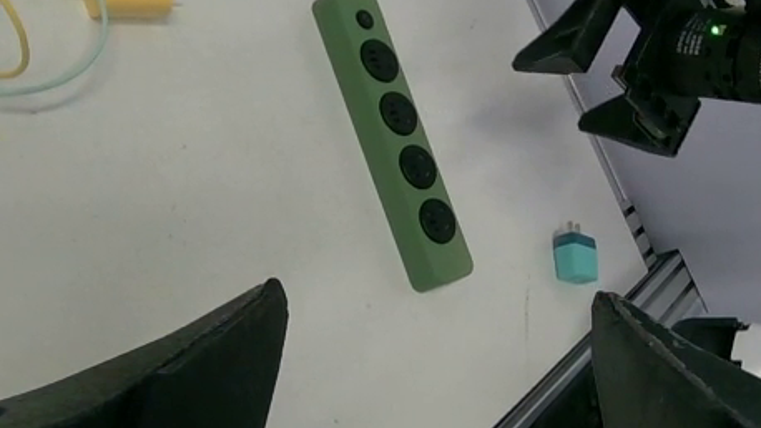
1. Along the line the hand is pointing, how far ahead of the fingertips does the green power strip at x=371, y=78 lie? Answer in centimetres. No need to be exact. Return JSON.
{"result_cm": 32}
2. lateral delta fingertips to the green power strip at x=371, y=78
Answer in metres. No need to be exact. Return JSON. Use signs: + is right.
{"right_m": -0.07}
